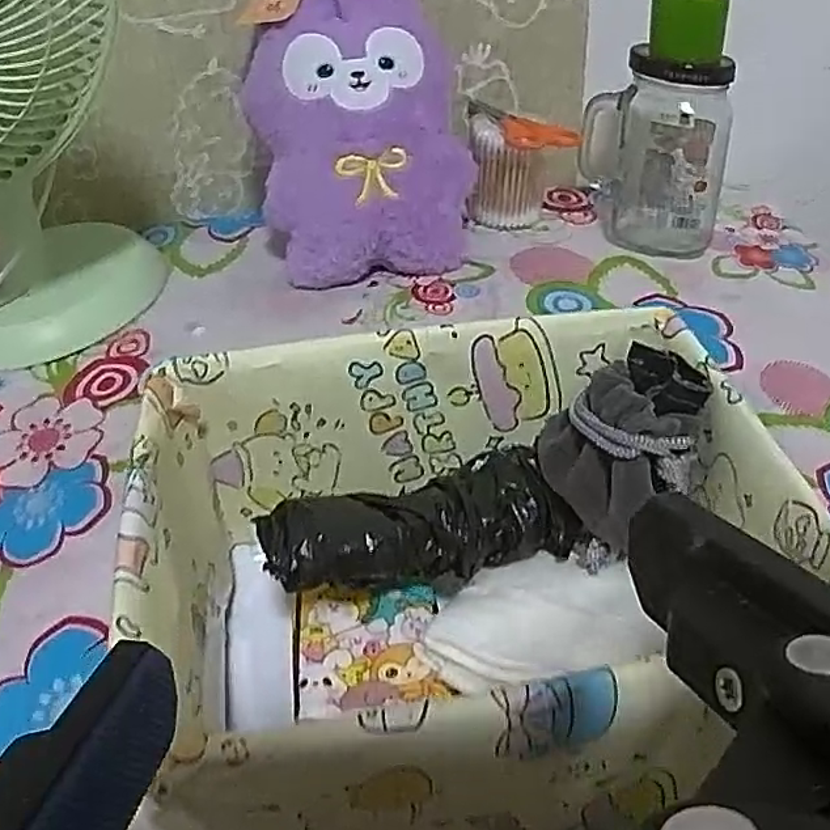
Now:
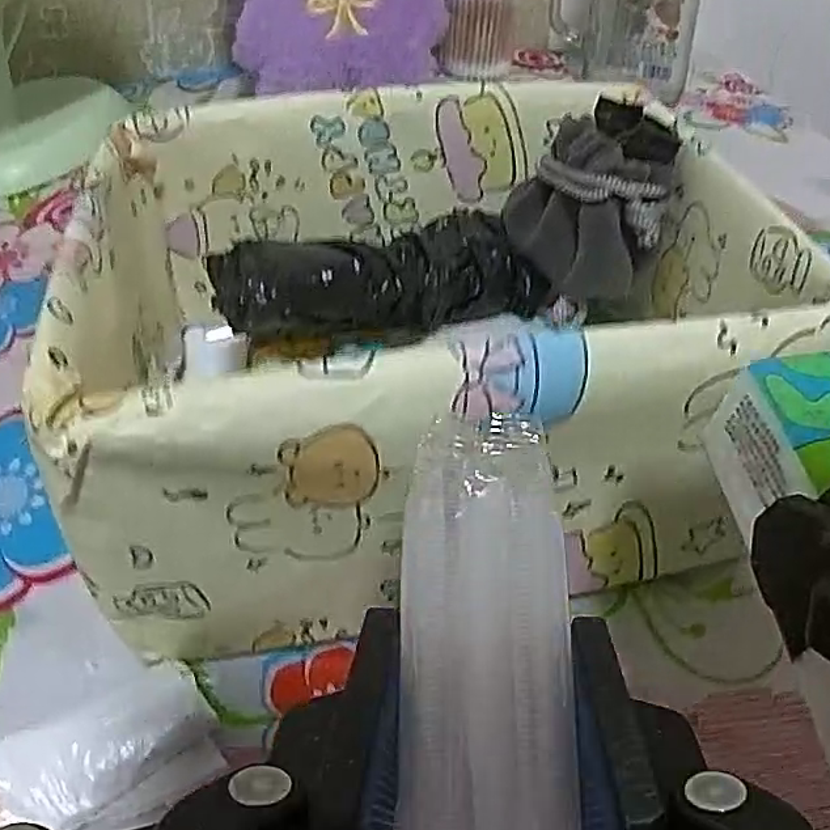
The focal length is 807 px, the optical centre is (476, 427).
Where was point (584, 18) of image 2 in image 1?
[612, 165]
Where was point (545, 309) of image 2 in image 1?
[579, 547]
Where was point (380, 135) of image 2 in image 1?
[417, 375]
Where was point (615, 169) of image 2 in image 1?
[647, 428]
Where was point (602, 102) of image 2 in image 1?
[635, 347]
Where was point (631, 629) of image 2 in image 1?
out of view
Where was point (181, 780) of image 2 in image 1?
out of view
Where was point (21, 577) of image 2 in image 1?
hidden
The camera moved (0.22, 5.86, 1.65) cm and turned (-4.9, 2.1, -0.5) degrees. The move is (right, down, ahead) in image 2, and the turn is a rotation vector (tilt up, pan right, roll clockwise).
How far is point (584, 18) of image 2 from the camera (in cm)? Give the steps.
Match in image 1: (612, 165)
Lens distortion: too large to triangulate
Depth by eye ~ 51.0 cm
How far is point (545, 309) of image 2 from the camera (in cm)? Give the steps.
Match in image 1: (579, 547)
Lens distortion: small
Corrected for the turn = (579, 547) rotated by (4.9, -2.1, 0.5) degrees = (548, 478)
Shift in y = 478 - 309 = 169 px
Pixels from centre = 478 - 427 = 51 px
Depth = (focal length * move down - pixels from centre * move ahead) / shift = (807 * 5.86 - 51 * 1.65) / 169 = (4729.02 - 84.15) / 169 = 4644.87 / 169 = 27.5 cm
